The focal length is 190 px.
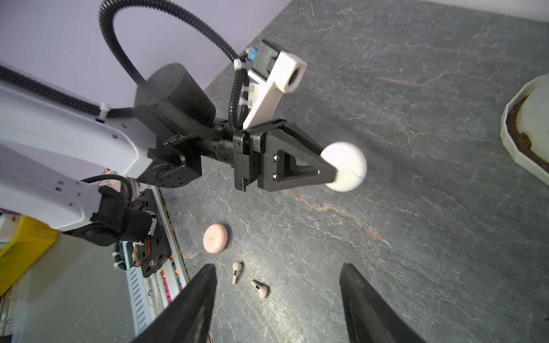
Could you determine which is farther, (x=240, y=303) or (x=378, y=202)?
(x=240, y=303)

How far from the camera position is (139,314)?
14.59 inches

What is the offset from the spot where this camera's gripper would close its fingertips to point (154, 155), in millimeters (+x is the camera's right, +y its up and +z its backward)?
(-141, 63, -128)

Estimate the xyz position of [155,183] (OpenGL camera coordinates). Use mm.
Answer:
(-157, -20, -251)

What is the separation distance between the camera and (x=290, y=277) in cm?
29.7

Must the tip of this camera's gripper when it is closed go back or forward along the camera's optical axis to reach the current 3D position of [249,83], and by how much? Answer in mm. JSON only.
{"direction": "forward", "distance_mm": 107}

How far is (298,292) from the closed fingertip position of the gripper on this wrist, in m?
0.229

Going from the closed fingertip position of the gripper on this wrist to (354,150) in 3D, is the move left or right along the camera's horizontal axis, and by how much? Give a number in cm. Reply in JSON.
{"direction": "right", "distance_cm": 7.4}

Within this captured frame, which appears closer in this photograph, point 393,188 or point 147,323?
point 393,188

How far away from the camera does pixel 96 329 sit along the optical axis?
0.395 meters

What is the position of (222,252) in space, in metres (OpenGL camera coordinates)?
(-0.098, -0.149, -0.357)

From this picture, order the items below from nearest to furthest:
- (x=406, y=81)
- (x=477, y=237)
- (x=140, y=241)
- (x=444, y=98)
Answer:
(x=477, y=237), (x=444, y=98), (x=406, y=81), (x=140, y=241)

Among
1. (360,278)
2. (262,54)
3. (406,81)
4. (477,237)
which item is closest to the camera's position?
(360,278)

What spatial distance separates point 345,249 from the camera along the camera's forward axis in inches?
11.12

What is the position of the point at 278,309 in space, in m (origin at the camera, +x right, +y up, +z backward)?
(0.003, -0.199, -0.287)

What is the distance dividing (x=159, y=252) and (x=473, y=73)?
0.645 meters

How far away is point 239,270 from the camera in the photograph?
329 mm

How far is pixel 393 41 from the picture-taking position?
1.283 ft

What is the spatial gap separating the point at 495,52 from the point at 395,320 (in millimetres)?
454

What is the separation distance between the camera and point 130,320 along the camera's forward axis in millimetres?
374

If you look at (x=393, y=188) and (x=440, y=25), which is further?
(x=440, y=25)

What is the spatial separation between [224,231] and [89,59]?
0.489m

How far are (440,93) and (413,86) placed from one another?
42mm

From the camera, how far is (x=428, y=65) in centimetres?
34.3

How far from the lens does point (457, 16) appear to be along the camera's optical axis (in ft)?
1.173

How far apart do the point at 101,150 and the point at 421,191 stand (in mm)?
402

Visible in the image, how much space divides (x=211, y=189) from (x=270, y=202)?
0.148 m
